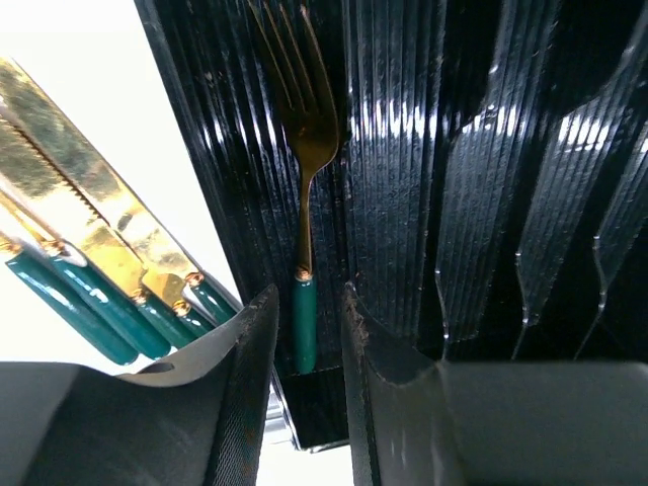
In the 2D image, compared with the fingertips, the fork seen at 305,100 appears higher.
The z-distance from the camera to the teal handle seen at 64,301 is 6.9 inches.
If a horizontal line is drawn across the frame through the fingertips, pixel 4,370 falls below it.
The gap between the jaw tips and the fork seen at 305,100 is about 2.7 inches.
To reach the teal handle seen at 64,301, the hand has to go left.
